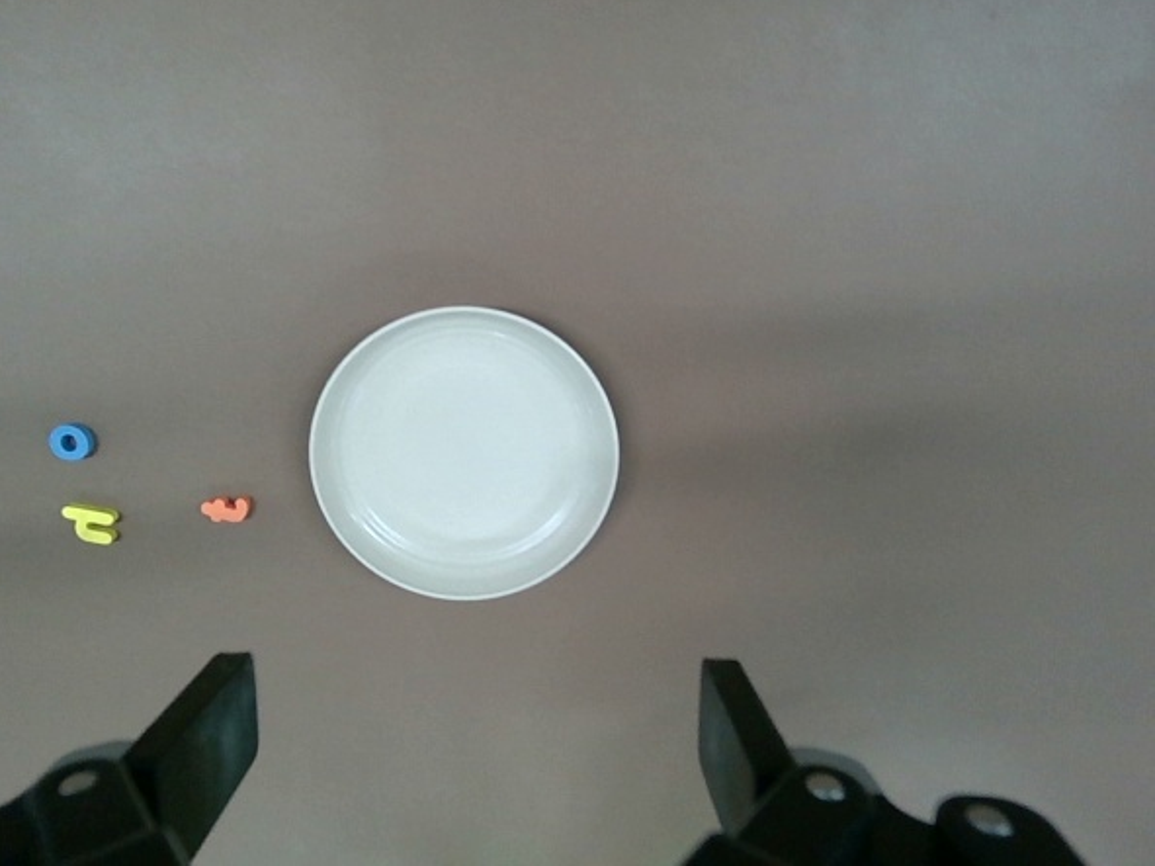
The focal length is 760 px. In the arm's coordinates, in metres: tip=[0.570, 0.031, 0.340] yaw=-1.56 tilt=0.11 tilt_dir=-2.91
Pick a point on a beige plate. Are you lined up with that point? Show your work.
Beige plate: pixel (466, 454)
Going straight down, the gripper lands at: (500, 377)
Error right in the picture ≈ -0.024 m
Error up in the picture ≈ -0.053 m
Picture right, in the arm's axes = (cos(yaw), sin(yaw)) = (cos(-1.56), sin(-1.56)) = (0.011, -1.000)
Picture up, in the arm's axes = (-sin(yaw), cos(yaw)) = (1.000, 0.011)
Move = error right * picture right + error up * picture up = -0.024 * (0.011, -1.000) + (-0.053) * (1.000, 0.011) = (-0.053, 0.023) m
Goal = tip + move = (0.570, 0.031) + (-0.053, 0.023) = (0.517, 0.054) m
Distance to move = sqrt((-0.053)^2 + 0.023^2) = 0.058 m
Lined up (within 0.02 m)? 0.058 >= 0.02, so no
